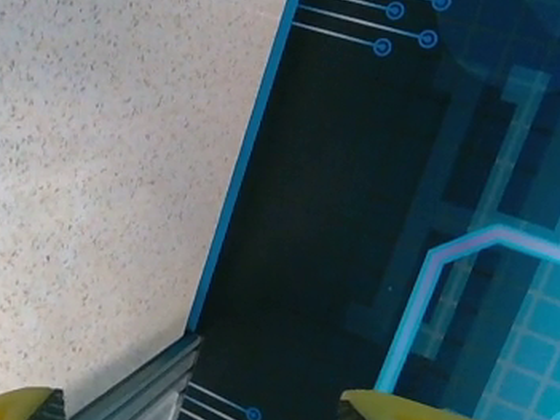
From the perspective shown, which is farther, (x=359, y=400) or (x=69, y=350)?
(x=69, y=350)

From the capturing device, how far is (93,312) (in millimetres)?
436

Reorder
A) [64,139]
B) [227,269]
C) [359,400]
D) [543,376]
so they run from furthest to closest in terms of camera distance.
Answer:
1. [227,269]
2. [543,376]
3. [64,139]
4. [359,400]

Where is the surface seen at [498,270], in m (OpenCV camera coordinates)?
(0.210, 0.058, 0.642)

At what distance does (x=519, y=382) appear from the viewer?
25.50 inches

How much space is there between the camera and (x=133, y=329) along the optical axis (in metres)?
0.523

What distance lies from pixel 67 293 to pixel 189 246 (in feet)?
0.651

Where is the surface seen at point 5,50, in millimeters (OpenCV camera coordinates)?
(-121, -71, 259)

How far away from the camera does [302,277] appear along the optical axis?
0.696 metres

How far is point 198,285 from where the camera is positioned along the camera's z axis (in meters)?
0.651

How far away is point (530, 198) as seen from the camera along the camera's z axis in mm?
627

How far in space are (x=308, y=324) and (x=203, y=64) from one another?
34.4cm

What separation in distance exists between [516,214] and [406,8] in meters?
0.228

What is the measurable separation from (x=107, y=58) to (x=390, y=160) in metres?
0.382

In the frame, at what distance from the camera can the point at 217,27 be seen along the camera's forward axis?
46.8 centimetres

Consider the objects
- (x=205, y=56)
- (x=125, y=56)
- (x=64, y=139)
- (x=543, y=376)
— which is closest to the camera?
(x=64, y=139)

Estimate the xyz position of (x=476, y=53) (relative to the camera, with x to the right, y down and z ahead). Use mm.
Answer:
(187, -151, 626)

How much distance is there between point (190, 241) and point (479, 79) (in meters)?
0.320

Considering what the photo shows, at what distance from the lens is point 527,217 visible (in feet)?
2.067

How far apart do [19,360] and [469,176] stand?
0.457 m

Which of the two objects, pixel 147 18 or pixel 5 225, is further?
pixel 147 18

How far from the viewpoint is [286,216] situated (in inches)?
27.29

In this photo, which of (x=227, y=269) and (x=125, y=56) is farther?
(x=227, y=269)
